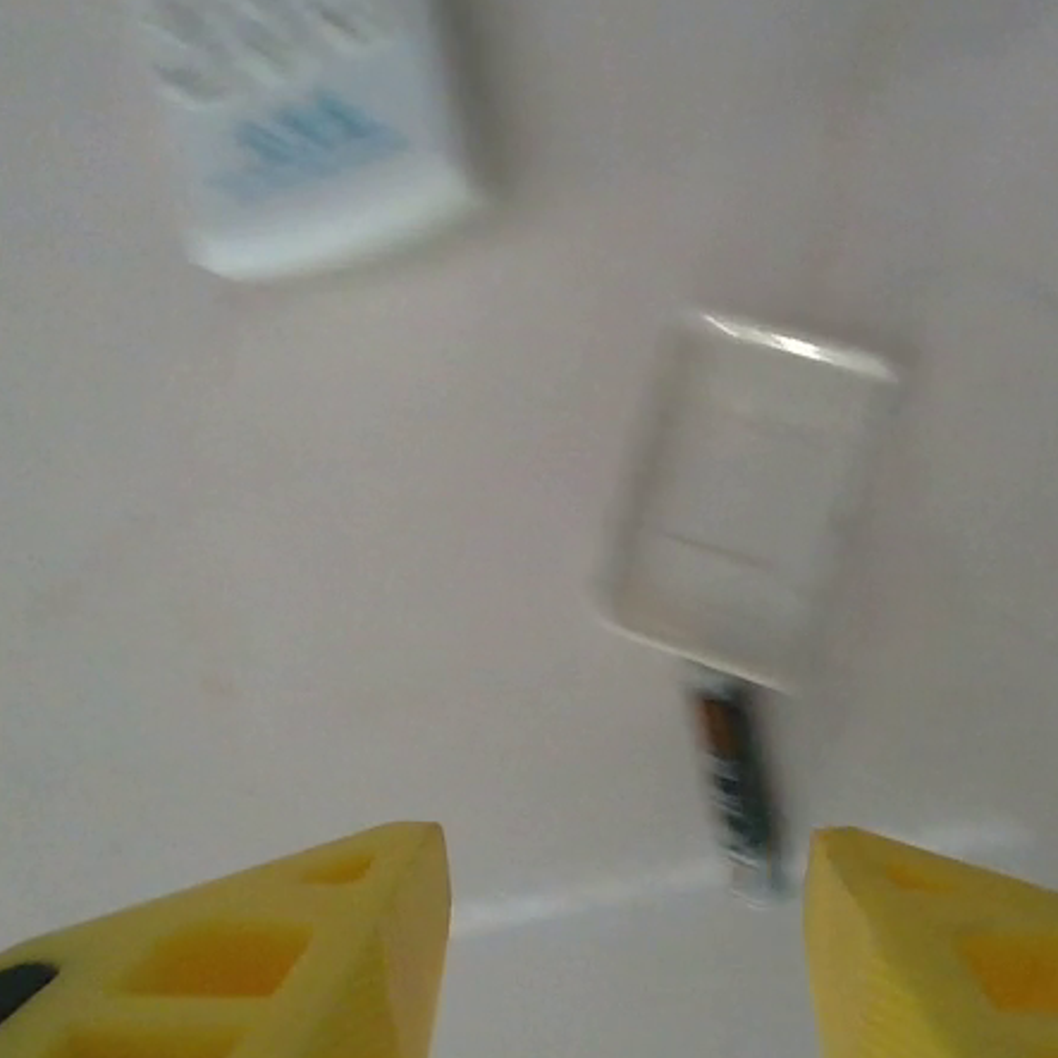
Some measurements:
The white battery cover is at a depth of sixteen centimetres.
Based on the photo, the length of the loose battery is estimated at four centimetres.
Edge to edge, the loose battery spans one centimetre.
